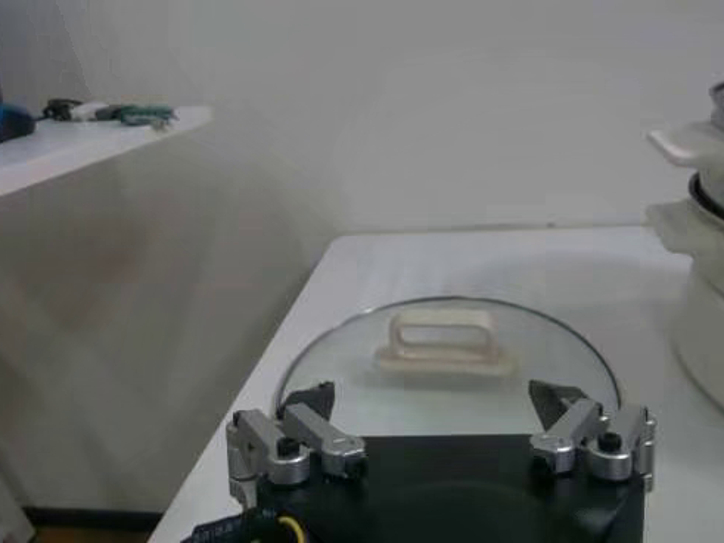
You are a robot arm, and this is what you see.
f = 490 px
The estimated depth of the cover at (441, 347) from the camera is 0.39m.
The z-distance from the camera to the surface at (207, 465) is 0.37m.
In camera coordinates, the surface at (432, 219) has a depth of 0.72m.
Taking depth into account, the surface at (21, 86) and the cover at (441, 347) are 0.76m apart.
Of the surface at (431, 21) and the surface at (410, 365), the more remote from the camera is the surface at (431, 21).
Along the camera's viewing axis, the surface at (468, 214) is 0.71m out.
